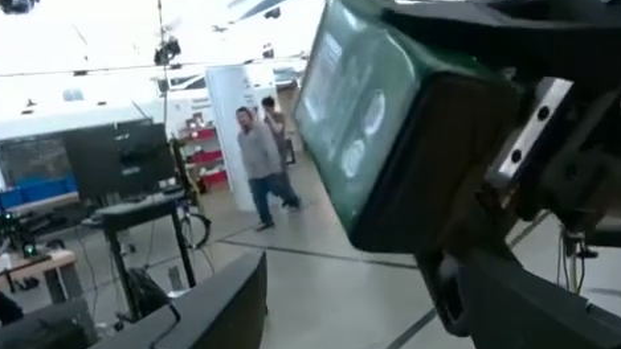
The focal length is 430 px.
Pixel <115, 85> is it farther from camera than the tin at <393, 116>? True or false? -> True.
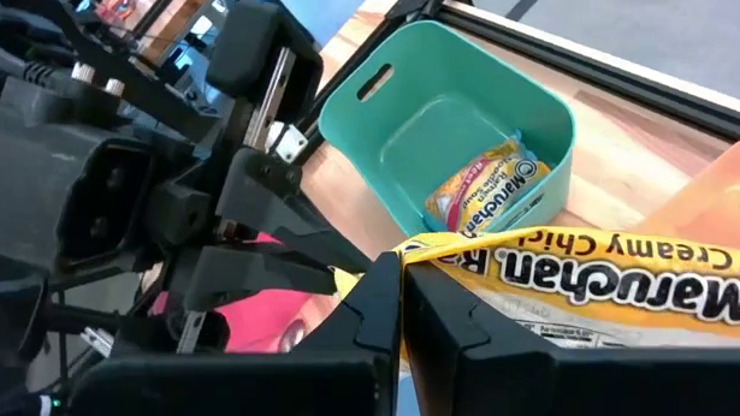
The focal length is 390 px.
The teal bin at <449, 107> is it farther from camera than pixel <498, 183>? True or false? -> True.
